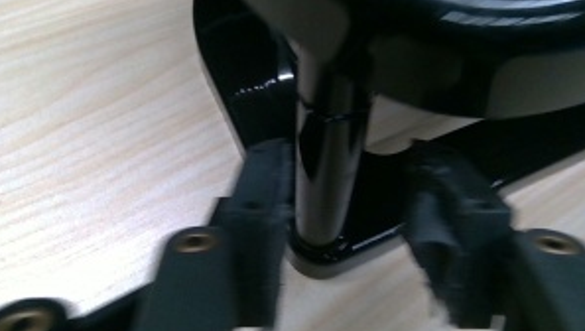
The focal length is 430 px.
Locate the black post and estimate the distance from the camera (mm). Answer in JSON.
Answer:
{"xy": [325, 164], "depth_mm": 86}

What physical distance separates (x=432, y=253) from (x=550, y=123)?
0.414 feet

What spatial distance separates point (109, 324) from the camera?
0.207ft

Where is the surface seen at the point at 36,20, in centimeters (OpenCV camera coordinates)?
(-13.1, -7.4, 22.1)

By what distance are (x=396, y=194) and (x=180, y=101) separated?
0.10m

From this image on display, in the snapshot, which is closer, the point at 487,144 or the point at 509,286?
the point at 509,286

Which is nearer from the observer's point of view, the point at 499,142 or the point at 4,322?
the point at 4,322

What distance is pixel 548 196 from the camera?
163 millimetres

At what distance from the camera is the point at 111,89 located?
0.638ft

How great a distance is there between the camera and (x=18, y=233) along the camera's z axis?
157 millimetres

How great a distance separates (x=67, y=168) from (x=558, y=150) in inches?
7.65

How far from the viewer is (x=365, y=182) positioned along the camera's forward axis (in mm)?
149

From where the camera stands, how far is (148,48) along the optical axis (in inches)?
8.23

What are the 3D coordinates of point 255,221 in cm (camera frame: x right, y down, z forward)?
(-0.6, 1.0, 7.3)

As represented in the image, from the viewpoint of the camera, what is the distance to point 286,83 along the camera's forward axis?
170 mm

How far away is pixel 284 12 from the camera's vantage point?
61 mm
